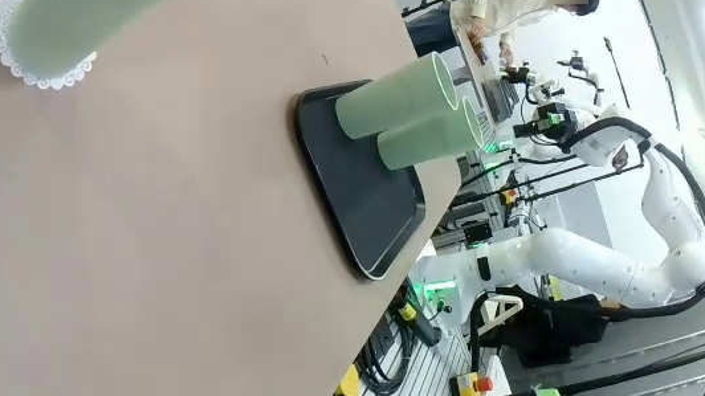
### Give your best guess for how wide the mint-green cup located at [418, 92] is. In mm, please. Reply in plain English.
A gripper closing on the mint-green cup located at [418, 92] needs an opening of about 69 millimeters.

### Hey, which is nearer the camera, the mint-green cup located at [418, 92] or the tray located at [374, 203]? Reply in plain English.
The mint-green cup located at [418, 92] and the tray located at [374, 203] differ in depth, and the closer of them is the mint-green cup.

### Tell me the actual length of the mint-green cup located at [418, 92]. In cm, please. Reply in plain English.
The span of the mint-green cup located at [418, 92] along its longest direction is 17.2 centimeters.

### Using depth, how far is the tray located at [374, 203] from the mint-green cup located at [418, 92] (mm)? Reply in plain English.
The straight-line distance between the tray located at [374, 203] and the mint-green cup located at [418, 92] is 180 millimeters.

